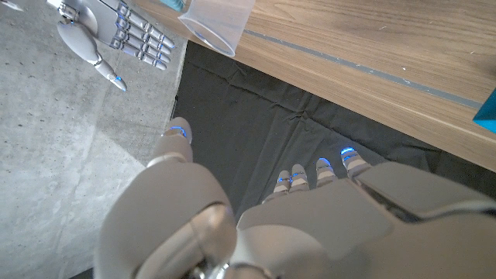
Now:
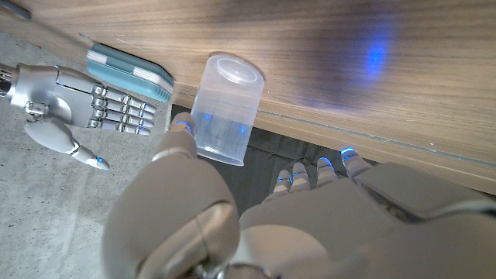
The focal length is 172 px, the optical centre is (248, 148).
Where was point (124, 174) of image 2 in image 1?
[137, 102]
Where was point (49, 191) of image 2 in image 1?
[73, 99]
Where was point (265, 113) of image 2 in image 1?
[268, 40]
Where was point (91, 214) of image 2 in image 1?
[107, 131]
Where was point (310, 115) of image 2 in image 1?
[306, 37]
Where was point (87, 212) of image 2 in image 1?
[104, 128]
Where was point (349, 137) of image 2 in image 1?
[340, 73]
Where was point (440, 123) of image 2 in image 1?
[403, 29]
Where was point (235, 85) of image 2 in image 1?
out of view
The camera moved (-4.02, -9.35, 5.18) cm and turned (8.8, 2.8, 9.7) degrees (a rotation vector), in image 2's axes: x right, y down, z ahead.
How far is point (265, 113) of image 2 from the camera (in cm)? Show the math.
In image 1: (268, 40)
Lens distortion: small, but non-square pixels can throw off triangulation
Depth ≈ 35.7 cm
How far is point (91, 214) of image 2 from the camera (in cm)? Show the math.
In image 1: (107, 131)
Lens distortion: small, but non-square pixels can throw off triangulation
Depth ≈ 74.0 cm
